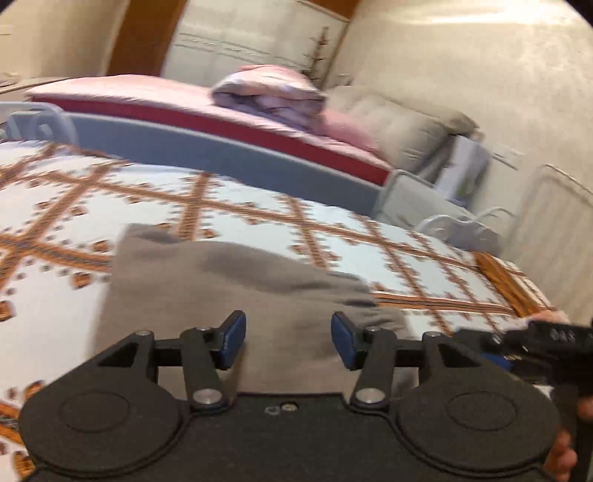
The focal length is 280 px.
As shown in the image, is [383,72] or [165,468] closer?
[165,468]

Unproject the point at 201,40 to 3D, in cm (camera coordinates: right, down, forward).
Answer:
(-113.1, -270.8, 261.7)

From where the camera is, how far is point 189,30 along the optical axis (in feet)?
8.179

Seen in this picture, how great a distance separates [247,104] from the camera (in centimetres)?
111.6

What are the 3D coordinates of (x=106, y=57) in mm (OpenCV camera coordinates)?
(-2666, -2833, 2567)

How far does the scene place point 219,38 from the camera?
2.658 meters

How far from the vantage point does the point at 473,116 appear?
1.152 meters

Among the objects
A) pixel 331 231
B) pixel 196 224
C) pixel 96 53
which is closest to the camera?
pixel 196 224

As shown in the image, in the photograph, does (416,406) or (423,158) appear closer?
(416,406)

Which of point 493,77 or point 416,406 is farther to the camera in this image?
point 493,77

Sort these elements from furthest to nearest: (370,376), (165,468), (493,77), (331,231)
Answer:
(493,77), (331,231), (370,376), (165,468)

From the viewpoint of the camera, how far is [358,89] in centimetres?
200.9

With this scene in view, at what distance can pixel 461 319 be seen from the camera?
419 millimetres

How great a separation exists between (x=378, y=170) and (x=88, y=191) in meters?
1.214

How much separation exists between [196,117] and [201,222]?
0.783m

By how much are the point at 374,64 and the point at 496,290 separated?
2.495m

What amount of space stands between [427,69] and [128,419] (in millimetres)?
2246

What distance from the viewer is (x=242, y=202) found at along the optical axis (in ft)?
1.612

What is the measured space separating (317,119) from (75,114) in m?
1.109

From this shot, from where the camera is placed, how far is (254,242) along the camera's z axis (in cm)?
39.2

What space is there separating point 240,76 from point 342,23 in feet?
9.852

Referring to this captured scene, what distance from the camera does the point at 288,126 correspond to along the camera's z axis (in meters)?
1.169

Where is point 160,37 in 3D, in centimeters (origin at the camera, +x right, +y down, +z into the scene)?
(-176.1, -291.3, 256.5)
